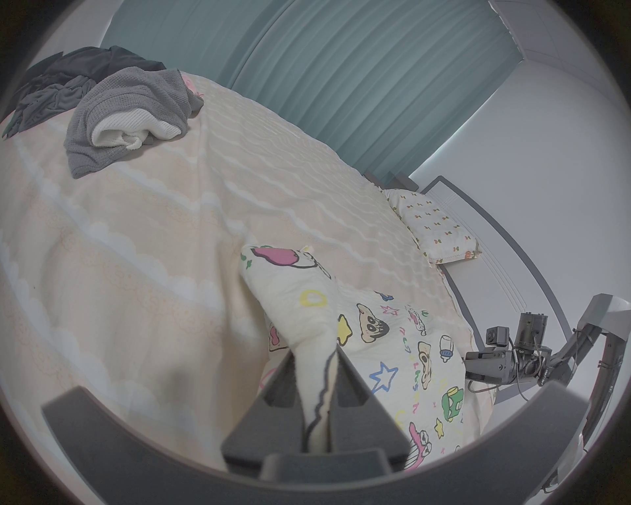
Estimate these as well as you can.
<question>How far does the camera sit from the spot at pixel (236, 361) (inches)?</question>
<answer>3.6</answer>
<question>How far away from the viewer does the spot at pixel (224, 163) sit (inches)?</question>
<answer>8.3</answer>
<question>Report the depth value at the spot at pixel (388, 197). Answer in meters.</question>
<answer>1.074</answer>
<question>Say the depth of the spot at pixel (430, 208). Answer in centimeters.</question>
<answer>98.4</answer>
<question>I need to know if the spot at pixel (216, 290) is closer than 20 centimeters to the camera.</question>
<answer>yep</answer>
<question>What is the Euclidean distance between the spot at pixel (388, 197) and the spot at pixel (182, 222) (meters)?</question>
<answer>1.188</answer>
